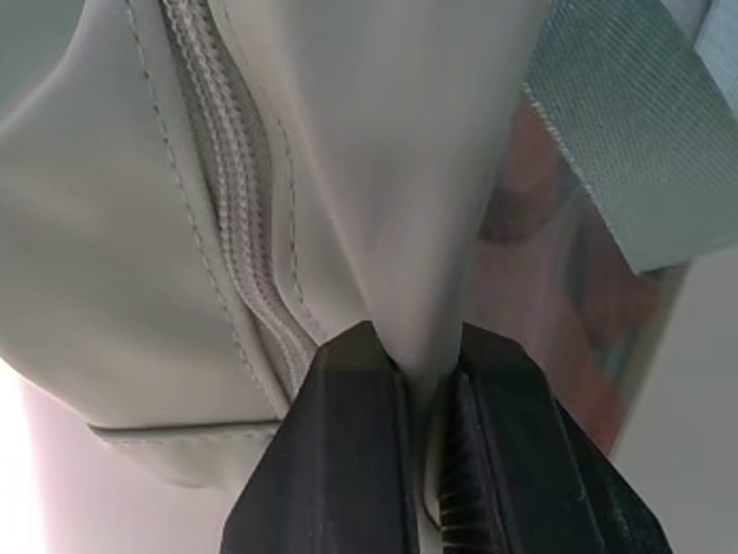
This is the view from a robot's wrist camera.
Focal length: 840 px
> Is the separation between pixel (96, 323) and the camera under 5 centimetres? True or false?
false
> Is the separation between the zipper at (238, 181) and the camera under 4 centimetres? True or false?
false
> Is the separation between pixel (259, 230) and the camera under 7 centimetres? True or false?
false
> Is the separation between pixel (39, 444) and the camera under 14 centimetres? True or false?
false
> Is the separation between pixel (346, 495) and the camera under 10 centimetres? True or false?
true
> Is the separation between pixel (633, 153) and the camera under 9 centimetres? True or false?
false
